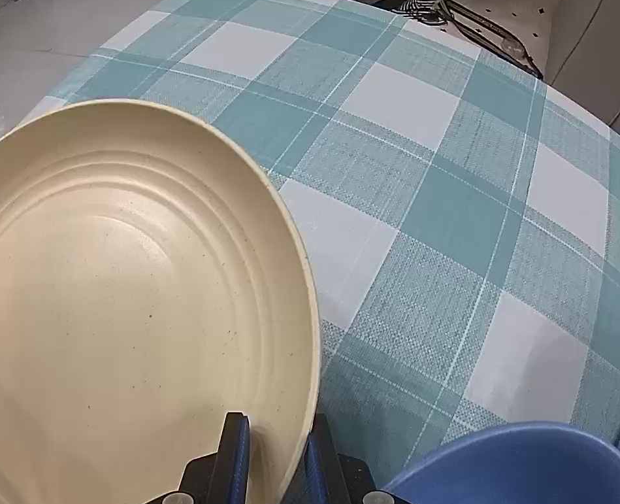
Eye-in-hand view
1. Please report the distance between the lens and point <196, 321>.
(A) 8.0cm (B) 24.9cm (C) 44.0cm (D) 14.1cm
D
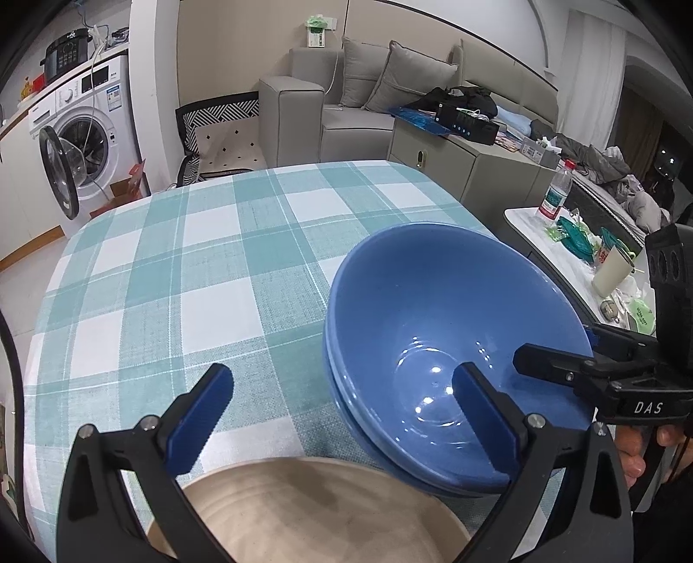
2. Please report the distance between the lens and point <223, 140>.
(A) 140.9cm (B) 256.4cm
A
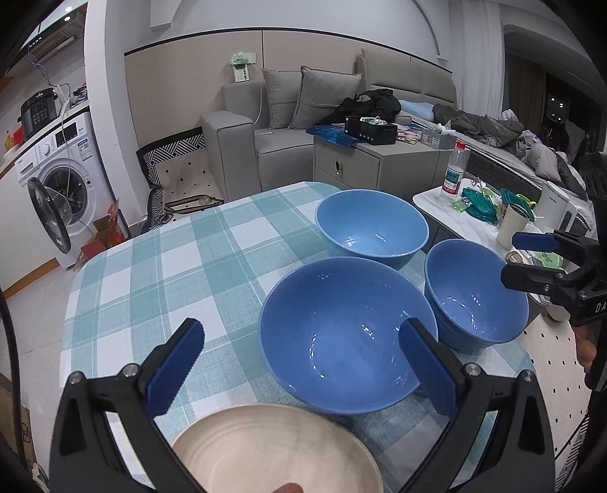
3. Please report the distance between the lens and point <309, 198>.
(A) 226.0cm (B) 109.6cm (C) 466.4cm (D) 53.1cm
D
